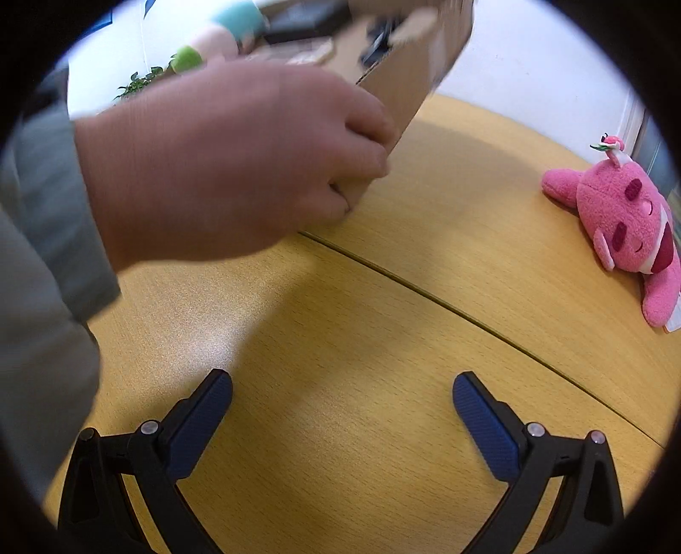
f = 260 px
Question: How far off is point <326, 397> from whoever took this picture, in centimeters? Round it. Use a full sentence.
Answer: The distance from the camera to point <326, 397> is 11 cm.

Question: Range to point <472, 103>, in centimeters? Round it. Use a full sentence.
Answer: Point <472, 103> sits 55 cm from the camera.

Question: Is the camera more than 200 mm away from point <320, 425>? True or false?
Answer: False.

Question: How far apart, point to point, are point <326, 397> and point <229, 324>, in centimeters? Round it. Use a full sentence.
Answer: Measured in 3D, the distance from point <326, 397> to point <229, 324> is 6 cm.

